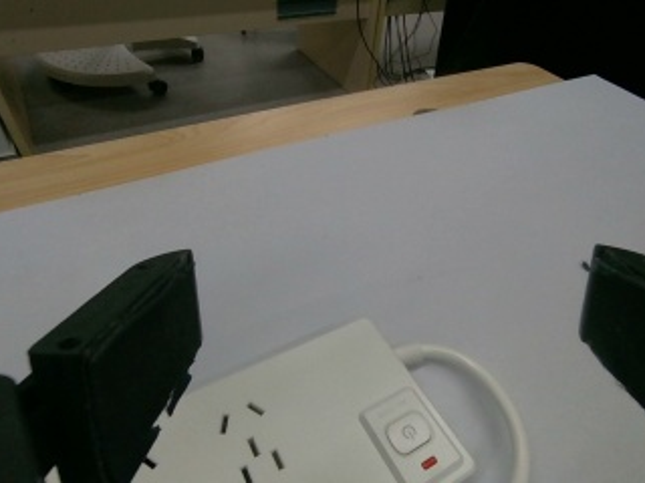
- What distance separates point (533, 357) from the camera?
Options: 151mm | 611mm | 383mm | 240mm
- 240mm
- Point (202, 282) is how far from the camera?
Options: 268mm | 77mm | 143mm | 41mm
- 268mm
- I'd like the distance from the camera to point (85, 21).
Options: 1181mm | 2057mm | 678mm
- 1181mm
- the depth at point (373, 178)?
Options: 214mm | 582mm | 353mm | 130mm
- 353mm
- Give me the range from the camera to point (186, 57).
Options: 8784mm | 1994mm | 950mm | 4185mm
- 1994mm
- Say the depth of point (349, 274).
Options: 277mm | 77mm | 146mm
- 277mm
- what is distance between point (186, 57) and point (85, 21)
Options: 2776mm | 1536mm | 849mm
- 849mm
